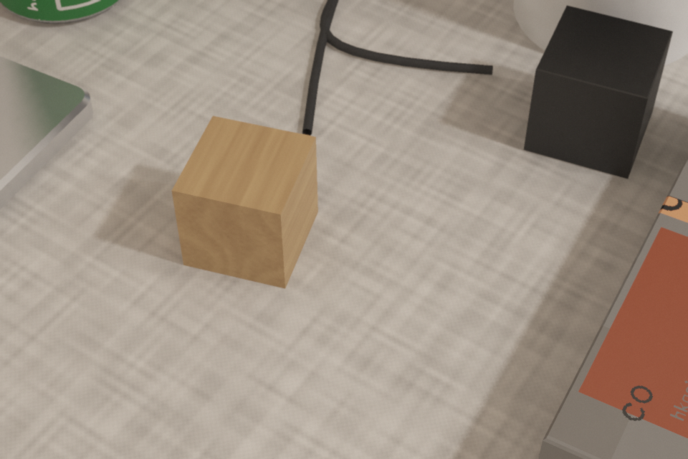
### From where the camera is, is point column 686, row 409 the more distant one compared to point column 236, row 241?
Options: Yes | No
No

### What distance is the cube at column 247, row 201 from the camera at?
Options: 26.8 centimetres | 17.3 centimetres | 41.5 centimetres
41.5 centimetres

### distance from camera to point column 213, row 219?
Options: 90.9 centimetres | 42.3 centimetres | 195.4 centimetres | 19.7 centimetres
42.3 centimetres

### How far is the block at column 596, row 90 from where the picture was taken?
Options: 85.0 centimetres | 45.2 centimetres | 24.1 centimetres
45.2 centimetres

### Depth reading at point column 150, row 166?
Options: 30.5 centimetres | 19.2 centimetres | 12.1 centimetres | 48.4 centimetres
48.4 centimetres

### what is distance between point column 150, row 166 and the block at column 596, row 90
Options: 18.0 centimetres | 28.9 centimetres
18.0 centimetres

